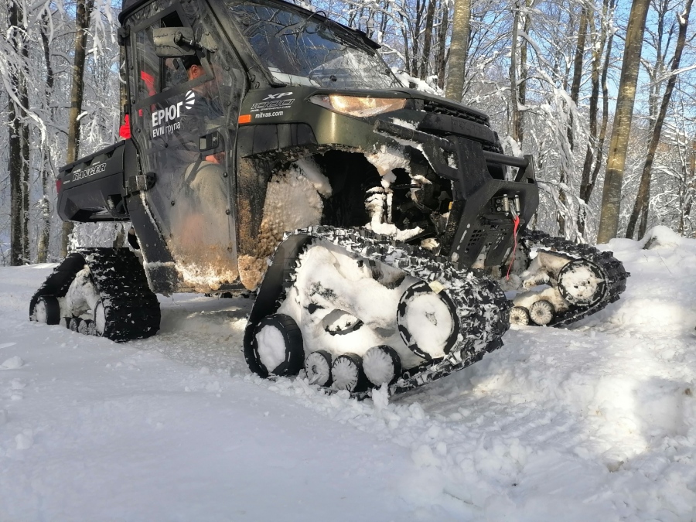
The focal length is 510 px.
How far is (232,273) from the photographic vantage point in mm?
3477

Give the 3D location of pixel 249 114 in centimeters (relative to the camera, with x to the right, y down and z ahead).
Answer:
(-62, -92, 322)

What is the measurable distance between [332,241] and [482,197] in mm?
880

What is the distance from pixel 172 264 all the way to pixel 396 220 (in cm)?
187

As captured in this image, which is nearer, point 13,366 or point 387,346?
point 387,346

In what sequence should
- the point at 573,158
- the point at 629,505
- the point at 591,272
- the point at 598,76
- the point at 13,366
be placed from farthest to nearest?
the point at 598,76 → the point at 573,158 → the point at 591,272 → the point at 13,366 → the point at 629,505

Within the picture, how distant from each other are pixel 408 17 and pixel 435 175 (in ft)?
35.3

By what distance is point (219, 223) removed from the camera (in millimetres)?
3502

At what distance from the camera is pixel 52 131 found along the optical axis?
1279 centimetres

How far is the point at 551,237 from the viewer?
451cm

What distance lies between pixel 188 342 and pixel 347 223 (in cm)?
175

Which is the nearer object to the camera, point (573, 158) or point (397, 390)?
point (397, 390)

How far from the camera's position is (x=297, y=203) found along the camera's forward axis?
3430mm

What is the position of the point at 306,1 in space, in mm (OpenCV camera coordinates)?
(-861, -5406, 10625)

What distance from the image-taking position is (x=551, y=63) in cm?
1263

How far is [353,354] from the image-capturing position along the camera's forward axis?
110 inches

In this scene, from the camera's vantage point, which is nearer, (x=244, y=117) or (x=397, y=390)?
(x=397, y=390)

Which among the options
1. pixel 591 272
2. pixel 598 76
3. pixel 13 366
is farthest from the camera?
pixel 598 76

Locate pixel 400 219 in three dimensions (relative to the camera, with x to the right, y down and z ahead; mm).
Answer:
(324, -259, 3166)

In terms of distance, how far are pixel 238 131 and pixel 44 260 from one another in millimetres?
14964

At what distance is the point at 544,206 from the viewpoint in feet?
46.0

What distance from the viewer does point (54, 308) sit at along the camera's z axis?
5.05 m

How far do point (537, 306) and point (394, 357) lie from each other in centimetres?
219
